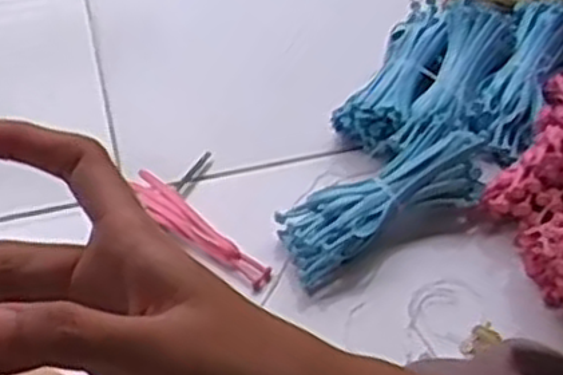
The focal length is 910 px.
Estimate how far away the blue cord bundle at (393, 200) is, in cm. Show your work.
Edges: (287, 257), (485, 147)
Physical span ≈ 22.4 cm
Apparent span = √((485 - 287)² + (257 - 147)²) = 227 px
Distance from the camera = focal length · physical span / apparent span = 910 · 22.4 / 227 = 89.8 cm
